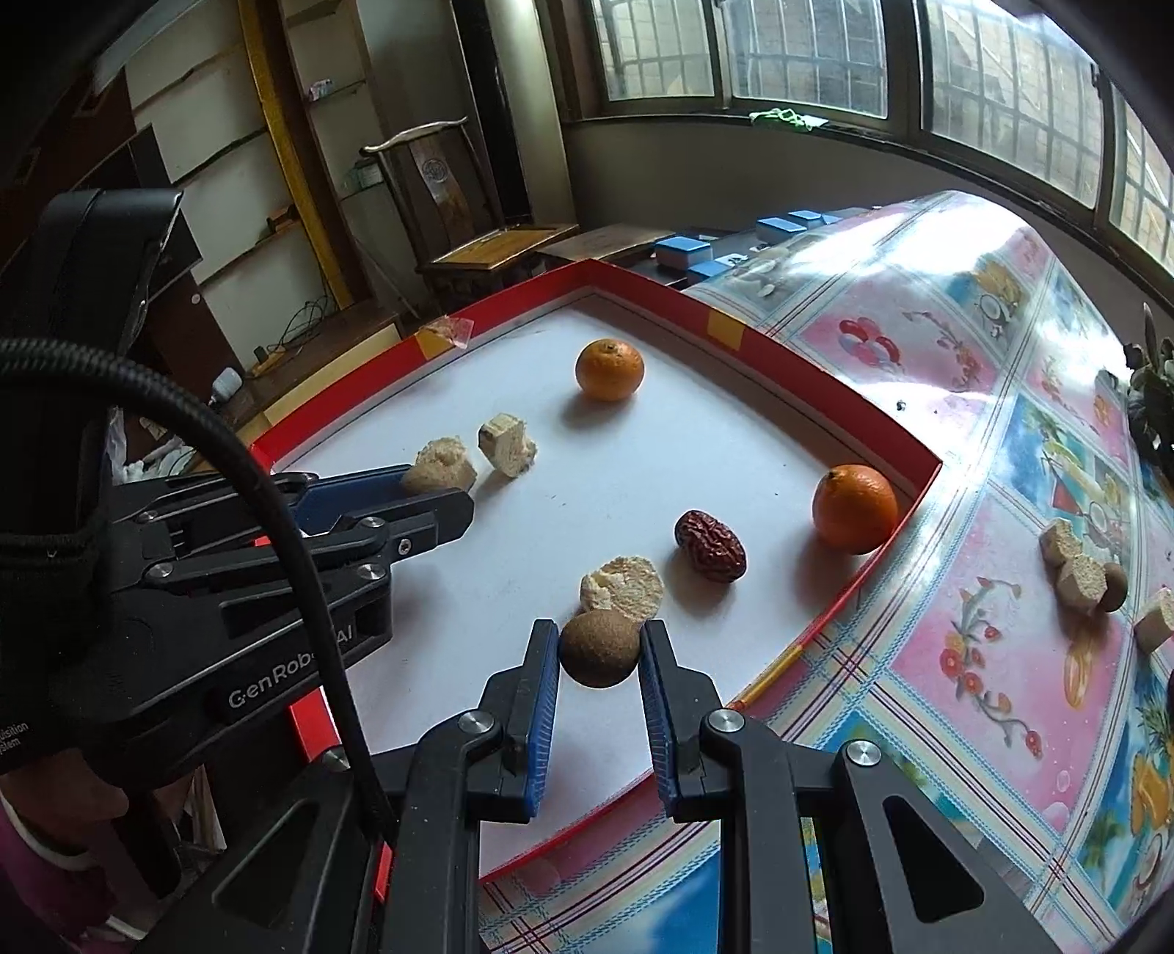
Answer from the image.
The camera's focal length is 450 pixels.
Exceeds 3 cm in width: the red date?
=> nope
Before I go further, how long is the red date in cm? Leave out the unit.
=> 3.0
